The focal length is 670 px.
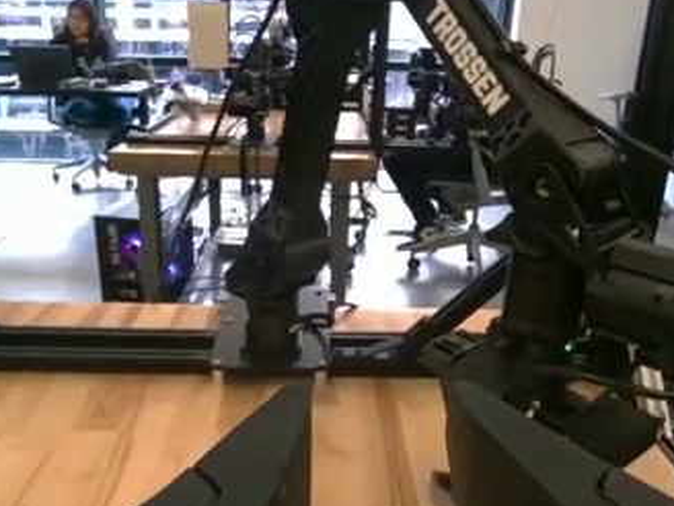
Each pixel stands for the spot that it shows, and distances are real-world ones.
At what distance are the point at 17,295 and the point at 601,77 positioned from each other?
324.1cm

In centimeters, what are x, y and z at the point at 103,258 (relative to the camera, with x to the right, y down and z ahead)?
(-88.9, 2.2, 251.8)

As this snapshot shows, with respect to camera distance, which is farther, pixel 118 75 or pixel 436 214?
pixel 118 75

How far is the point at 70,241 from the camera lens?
3642 millimetres

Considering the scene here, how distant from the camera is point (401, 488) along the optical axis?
54.0 centimetres

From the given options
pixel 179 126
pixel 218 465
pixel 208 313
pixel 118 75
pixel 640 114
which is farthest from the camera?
pixel 118 75

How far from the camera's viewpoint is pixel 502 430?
0.085 m

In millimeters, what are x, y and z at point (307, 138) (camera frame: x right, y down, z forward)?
(-28, -103, 619)

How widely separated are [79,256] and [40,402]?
2.983 m

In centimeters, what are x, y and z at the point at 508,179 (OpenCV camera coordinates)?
(11.5, -4.8, 45.5)

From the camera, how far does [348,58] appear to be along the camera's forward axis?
1.856ft

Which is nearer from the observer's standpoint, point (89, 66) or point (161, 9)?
point (89, 66)

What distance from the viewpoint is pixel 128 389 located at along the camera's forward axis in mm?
673

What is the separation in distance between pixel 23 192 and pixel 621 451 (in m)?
4.445

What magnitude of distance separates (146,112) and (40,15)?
1.240m

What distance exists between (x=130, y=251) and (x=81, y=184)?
1.976 meters

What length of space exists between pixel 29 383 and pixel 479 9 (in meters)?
0.558

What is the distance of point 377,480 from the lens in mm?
548

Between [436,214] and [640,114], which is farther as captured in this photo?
[436,214]

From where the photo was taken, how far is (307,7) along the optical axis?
0.544 meters

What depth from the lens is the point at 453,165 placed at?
2845 millimetres

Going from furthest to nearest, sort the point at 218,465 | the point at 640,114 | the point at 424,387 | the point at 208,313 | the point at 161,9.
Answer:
the point at 161,9 > the point at 208,313 > the point at 424,387 > the point at 640,114 > the point at 218,465

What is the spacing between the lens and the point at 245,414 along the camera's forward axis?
63.8 cm
